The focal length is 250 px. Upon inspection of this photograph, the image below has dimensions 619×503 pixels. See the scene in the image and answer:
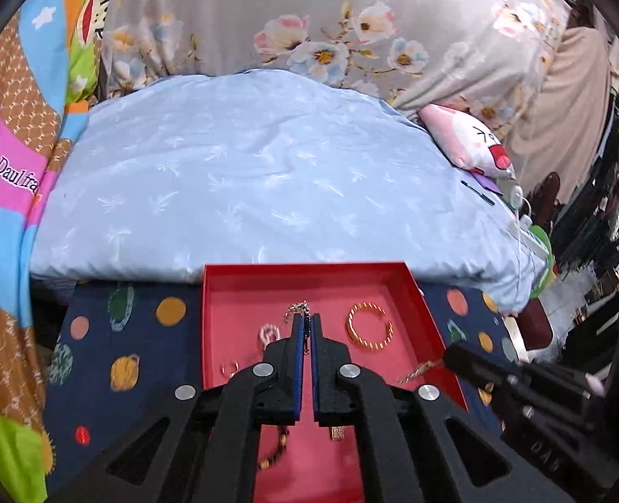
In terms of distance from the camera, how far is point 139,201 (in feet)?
0.921

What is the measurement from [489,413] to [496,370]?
0.252 metres

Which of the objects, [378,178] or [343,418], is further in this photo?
[378,178]

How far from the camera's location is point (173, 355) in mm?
213

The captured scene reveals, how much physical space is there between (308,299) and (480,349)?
0.203m

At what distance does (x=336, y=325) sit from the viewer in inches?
11.06

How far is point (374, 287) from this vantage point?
32.9 cm

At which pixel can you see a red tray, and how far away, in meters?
(415, 318), 0.281 meters

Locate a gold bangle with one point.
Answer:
(369, 327)

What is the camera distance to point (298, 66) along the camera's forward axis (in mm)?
749

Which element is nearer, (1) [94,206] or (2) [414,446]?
(2) [414,446]

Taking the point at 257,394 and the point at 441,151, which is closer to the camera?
the point at 257,394

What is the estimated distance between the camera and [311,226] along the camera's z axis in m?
0.333

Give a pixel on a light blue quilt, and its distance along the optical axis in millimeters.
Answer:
[266,185], 366 millimeters

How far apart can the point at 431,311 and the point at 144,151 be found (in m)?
0.538

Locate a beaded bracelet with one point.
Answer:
(275, 452)

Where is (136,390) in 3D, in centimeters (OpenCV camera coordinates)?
(-16.7, 13.4, 17.5)

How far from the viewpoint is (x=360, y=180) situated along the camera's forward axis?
1.491 feet

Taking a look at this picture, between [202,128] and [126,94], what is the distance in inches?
23.10

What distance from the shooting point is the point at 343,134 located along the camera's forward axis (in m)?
0.607

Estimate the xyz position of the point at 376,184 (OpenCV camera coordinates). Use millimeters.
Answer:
(130, -130, 466)

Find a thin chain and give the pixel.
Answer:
(297, 307)
